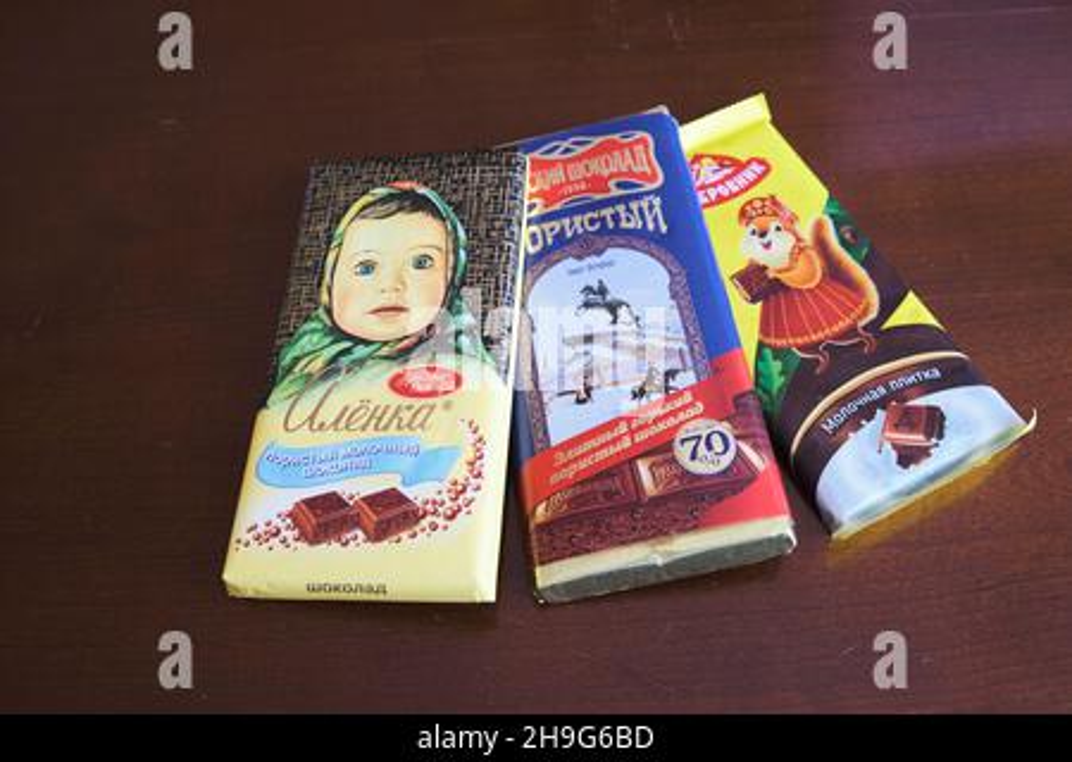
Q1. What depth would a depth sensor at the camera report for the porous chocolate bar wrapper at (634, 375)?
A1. 52.2cm

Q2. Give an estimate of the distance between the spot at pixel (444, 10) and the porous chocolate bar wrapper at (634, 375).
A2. 20.4cm

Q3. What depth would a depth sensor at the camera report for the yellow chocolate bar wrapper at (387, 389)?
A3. 52.6cm

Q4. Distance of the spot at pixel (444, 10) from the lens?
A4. 64.7cm

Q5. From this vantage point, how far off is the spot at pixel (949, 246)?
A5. 55.8cm

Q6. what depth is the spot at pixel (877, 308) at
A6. 53.6cm

